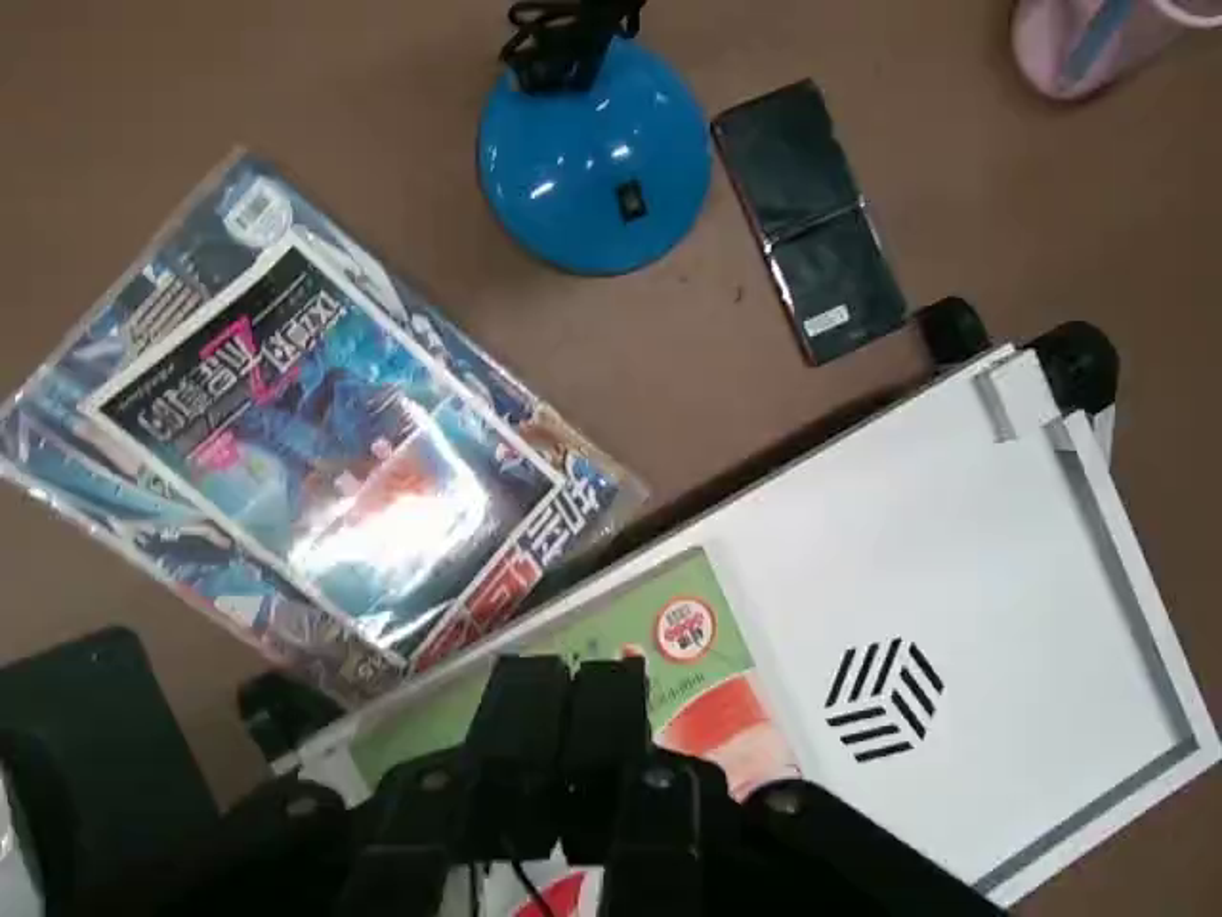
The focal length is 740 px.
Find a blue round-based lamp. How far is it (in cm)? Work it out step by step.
Location: (592, 157)
Opposite edges: (478, 138), (709, 138)
Apparent size = 709 - 478 = 231 px
Actual size: about 13.8 cm
Depth = focal length * actual size / apparent size = 740 * 13.8 / 231 = 44.2 cm
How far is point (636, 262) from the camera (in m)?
0.443
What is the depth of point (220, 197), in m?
0.400
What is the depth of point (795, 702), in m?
0.364
